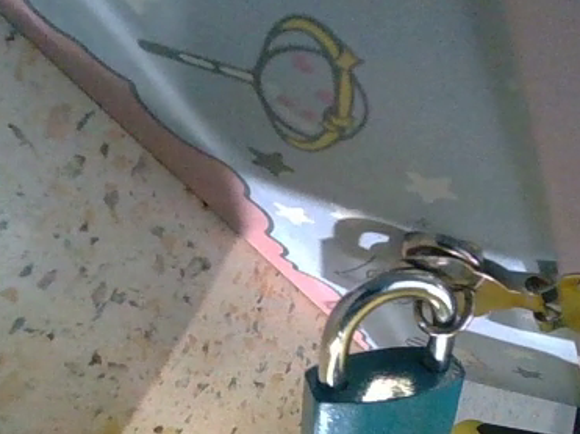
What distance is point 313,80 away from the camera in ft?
0.208

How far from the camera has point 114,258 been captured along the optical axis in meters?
0.093

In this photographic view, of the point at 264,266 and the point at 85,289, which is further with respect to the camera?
the point at 264,266

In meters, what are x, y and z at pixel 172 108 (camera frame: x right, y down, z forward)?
(-0.015, -0.014, 0.080)

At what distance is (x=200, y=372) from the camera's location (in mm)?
111

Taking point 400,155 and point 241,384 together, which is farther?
point 241,384

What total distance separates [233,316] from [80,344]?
0.113 ft

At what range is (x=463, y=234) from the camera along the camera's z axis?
81 millimetres

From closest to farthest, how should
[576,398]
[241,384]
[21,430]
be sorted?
[21,430] < [241,384] < [576,398]

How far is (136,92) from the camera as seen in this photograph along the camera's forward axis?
8.0 centimetres

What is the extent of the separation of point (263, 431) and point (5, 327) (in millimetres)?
67

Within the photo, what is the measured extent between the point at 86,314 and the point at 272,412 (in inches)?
2.24

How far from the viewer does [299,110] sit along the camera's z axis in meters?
0.069

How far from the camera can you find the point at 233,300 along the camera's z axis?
0.117 m

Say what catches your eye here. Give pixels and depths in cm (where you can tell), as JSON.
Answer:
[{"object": "tin box", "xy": [458, 60]}, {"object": "blue padlock", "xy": [380, 425], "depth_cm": 8.8}]

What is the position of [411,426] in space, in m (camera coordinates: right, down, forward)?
(0.019, 0.032, 0.090)

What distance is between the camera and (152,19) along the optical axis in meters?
0.065

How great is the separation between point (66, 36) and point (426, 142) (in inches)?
1.74
